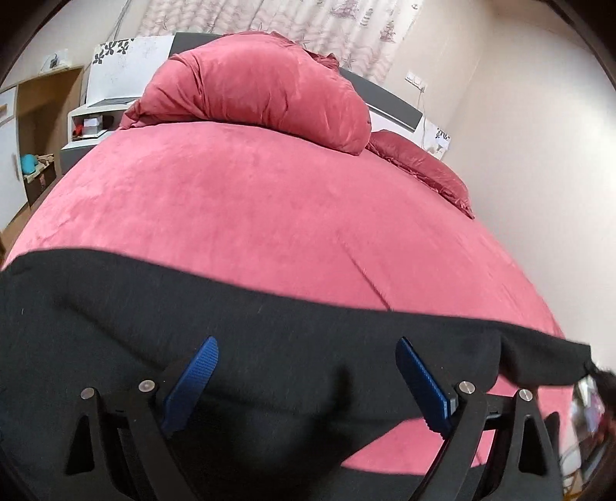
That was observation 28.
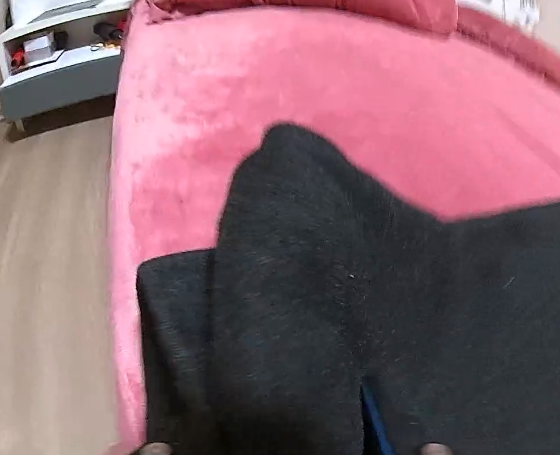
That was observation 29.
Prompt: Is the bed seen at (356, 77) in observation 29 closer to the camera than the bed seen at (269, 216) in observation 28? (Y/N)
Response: N

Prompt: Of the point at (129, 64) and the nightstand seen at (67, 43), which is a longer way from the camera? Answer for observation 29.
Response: the nightstand seen at (67, 43)

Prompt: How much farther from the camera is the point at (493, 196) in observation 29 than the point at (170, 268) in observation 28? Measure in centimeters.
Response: 14.6 cm

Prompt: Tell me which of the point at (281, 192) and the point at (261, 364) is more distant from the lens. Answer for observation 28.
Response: the point at (281, 192)

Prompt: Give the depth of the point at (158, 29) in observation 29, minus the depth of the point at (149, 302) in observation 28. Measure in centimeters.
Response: 48.5 cm

